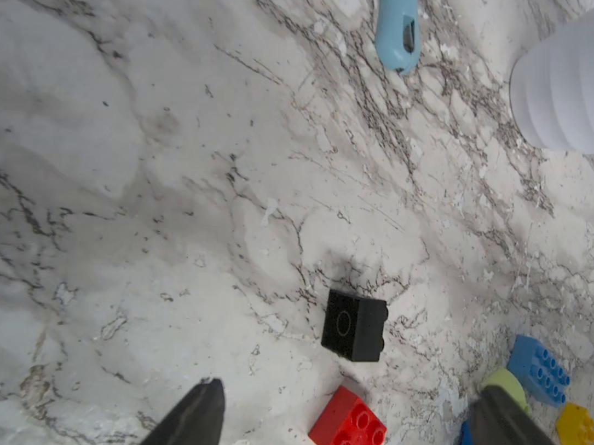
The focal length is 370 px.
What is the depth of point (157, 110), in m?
0.18
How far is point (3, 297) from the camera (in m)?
0.14
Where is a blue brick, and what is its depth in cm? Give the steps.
Pixel: (534, 367)
Edges: (514, 344), (564, 402)
Apparent size = sqrt((564 - 514)^2 + (402 - 344)^2) = 77 px
Physical size: about 6.7 cm
Depth = focal length * physical size / apparent size = 370 * 6.7 / 77 = 32.2 cm
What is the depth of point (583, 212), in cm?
43.1
